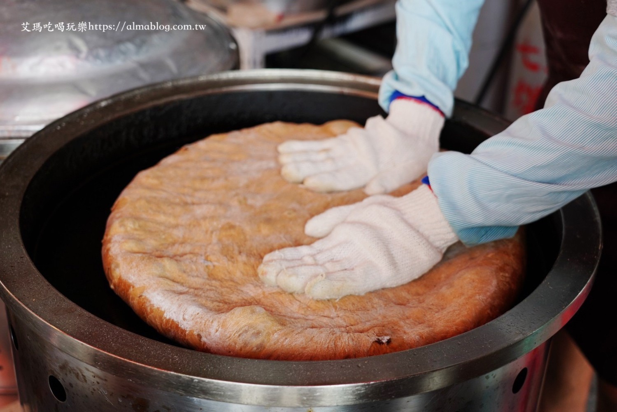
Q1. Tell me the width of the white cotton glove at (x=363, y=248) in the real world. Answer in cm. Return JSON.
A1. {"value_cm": 8.7}

